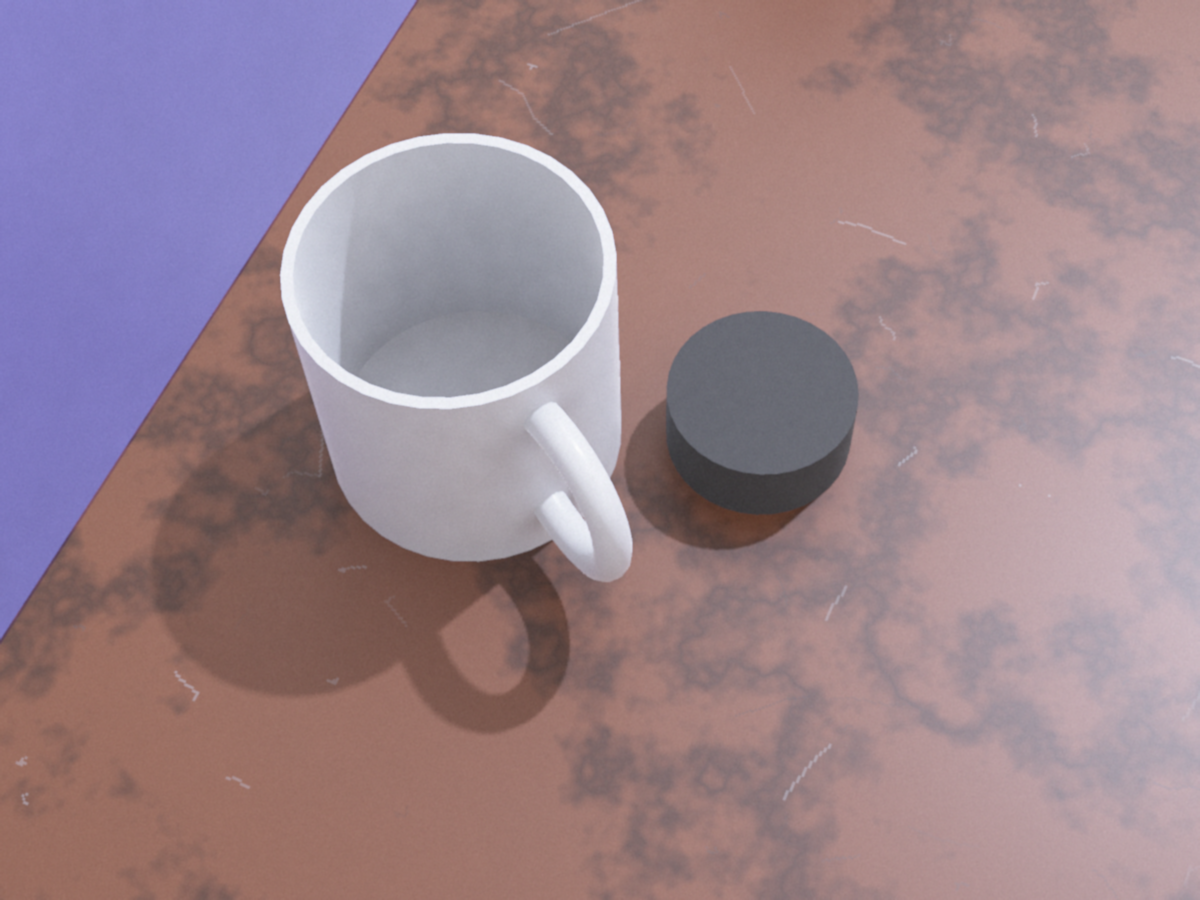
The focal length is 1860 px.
The physical width of the cylinder comes out to 5.3 centimetres.
For the mug, the width is 8.1 centimetres.
Along its longest axis, the mug measures 11.7 centimetres.
